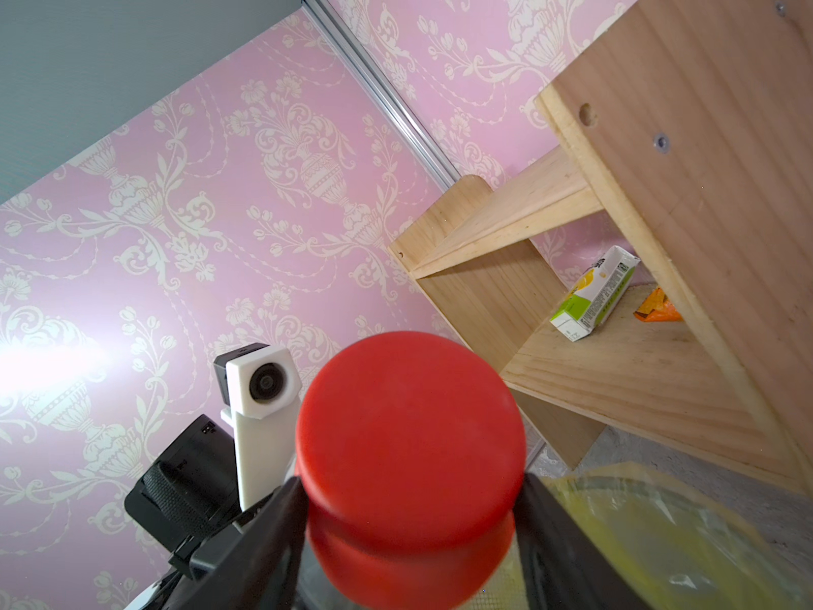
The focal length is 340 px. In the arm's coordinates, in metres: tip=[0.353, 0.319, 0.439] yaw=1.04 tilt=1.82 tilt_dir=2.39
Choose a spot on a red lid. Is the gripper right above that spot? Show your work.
Red lid: at (409, 438)
Spot straight below the gripper: (409, 494)
Offset right in the image ≈ 0.014 m
Offset up in the image ≈ -0.010 m (measured in the arm's xy plane; from this camera angle, the point appears above the landing spot)
Image right, in the arm's axes = (cos(yaw), sin(yaw)) = (cos(1.04), sin(1.04)) = (0.506, 0.862)
Image up, in the arm's axes = (-sin(yaw), cos(yaw)) = (-0.862, 0.506)
Move = offset right * image right + offset up * image up = 0.014 * (0.506, 0.862) + (-0.010) * (-0.862, 0.506) = (0.016, 0.007) m
New position = tip + move = (0.353, 0.319) + (0.016, 0.007) = (0.369, 0.326) m
Length of the move = sqrt(0.016^2 + 0.007^2) = 0.017 m
Lined up (within 0.02 m)? 0.017 < 0.02, so yes
